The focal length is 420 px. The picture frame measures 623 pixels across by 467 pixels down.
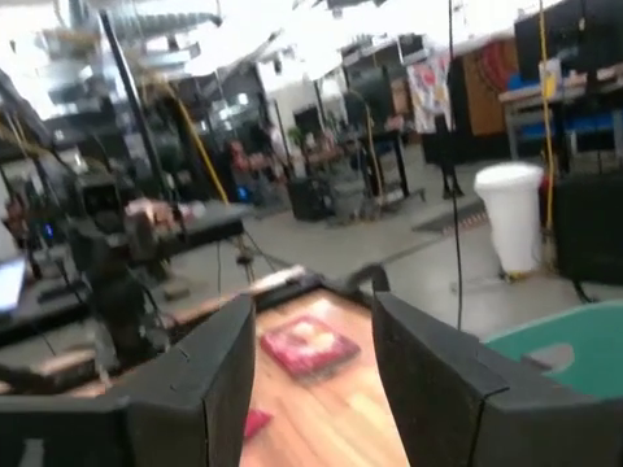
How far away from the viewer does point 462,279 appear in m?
2.687

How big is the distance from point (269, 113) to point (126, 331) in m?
4.786

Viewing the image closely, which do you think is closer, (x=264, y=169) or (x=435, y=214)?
(x=435, y=214)

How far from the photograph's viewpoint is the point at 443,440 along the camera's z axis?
0.074 meters

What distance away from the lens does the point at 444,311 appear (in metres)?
2.343

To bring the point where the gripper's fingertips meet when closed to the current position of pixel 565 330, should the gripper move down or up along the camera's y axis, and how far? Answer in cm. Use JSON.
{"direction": "down", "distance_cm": 5.5}

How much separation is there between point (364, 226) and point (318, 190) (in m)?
0.830

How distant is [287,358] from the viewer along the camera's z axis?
1.932 ft

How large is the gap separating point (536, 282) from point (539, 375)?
2.663 m

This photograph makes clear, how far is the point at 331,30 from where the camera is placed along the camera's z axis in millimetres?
4908

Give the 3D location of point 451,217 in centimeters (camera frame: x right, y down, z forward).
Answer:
(130.2, -15.2, 406.1)

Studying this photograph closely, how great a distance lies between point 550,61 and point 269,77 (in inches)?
130.88

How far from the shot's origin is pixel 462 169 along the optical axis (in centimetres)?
520.1

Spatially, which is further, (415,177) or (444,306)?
(415,177)

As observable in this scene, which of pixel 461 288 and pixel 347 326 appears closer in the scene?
pixel 347 326

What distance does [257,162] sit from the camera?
17.108 ft

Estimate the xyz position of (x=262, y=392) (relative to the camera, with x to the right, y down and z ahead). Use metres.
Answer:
(-0.063, 0.203, 0.533)

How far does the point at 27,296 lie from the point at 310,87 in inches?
181.36

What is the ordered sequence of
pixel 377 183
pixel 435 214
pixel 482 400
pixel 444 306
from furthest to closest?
pixel 377 183 → pixel 435 214 → pixel 444 306 → pixel 482 400

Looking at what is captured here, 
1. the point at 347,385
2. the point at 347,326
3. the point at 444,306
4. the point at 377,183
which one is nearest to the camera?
the point at 347,385

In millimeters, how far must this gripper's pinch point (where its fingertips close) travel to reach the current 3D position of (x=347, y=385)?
435

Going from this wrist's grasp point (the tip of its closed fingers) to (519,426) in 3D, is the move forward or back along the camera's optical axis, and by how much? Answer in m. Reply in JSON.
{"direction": "back", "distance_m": 0.054}

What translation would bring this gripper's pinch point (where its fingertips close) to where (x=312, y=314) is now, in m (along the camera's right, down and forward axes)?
(-0.003, 0.121, 0.620)

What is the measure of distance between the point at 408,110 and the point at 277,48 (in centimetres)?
171.7

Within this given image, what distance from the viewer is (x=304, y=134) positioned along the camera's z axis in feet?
16.846

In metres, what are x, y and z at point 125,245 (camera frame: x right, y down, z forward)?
(-0.227, 0.015, 0.497)

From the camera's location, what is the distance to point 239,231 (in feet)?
3.611
